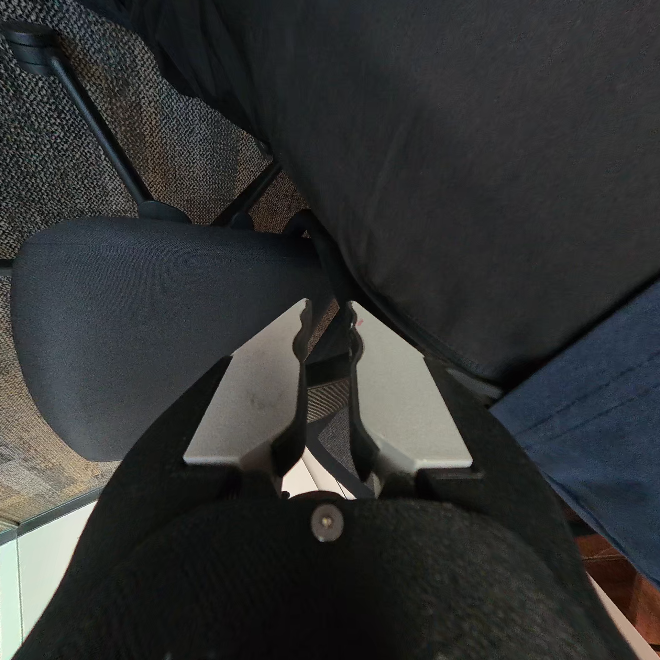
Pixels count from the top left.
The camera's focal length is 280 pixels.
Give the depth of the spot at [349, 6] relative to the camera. It's 10.9 centimeters away.
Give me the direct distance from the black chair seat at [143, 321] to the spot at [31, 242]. They're about 11.5 centimeters apart.
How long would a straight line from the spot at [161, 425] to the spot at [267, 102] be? Straight line: 20.1 centimeters.
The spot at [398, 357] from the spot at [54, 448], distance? Best guess: 159.9 centimeters.
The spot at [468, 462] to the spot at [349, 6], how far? Approximately 16.6 centimeters.
